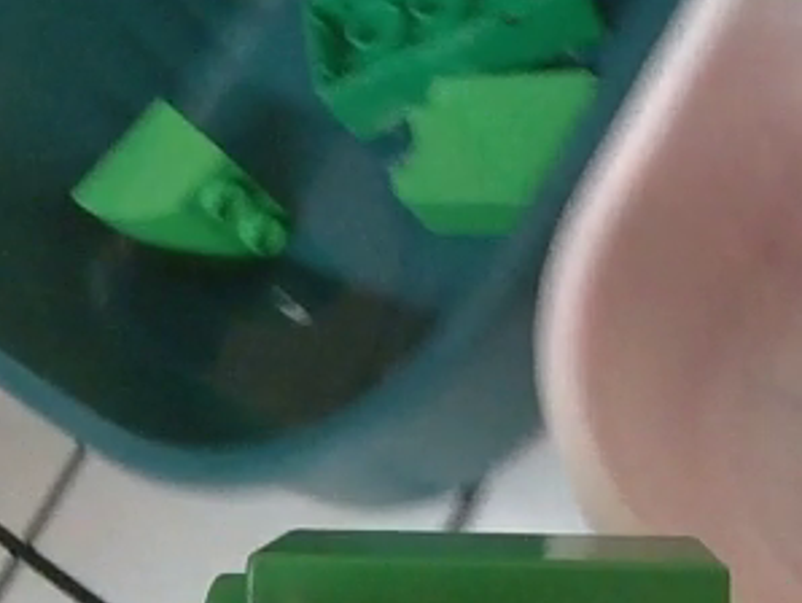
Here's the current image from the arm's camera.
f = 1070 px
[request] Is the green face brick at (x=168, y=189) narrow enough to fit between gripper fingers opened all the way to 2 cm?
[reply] no
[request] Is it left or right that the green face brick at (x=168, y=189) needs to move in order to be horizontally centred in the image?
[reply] right
